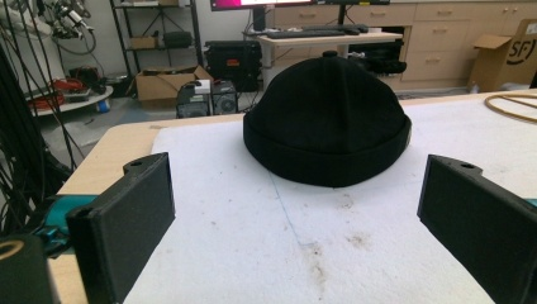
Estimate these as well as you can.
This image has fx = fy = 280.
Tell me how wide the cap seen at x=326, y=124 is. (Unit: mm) Around 152 millimetres, I'd say.
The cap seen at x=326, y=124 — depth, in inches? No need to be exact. The cap seen at x=326, y=124 sits about 11 inches away.
